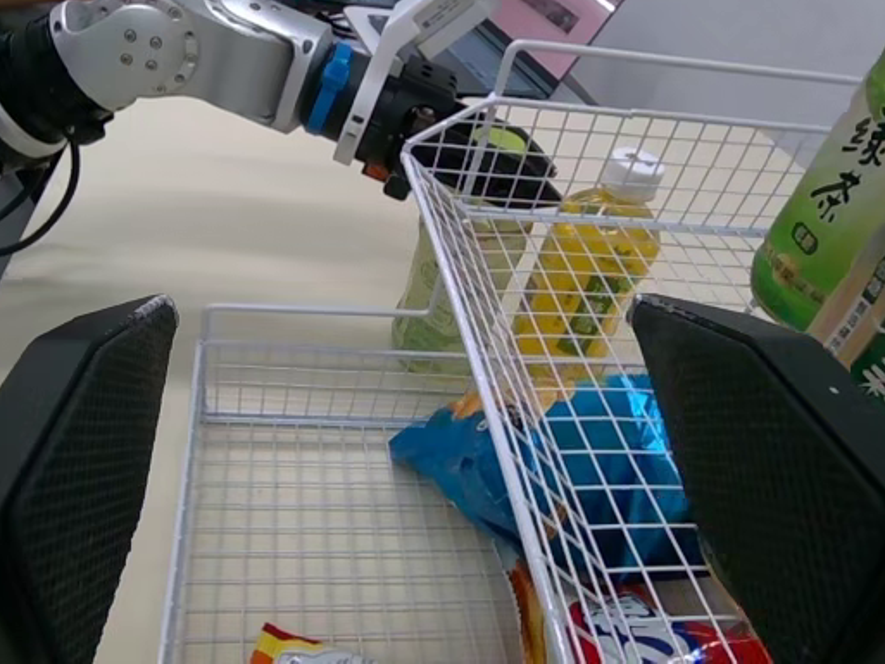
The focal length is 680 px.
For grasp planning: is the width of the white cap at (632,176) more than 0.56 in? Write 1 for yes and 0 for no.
1

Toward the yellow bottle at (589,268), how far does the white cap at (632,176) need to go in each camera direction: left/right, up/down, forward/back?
left: 0.8 in; down: 1.9 in; forward: 0.4 in

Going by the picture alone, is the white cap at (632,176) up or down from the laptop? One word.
down

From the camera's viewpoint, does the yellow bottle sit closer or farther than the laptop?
closer

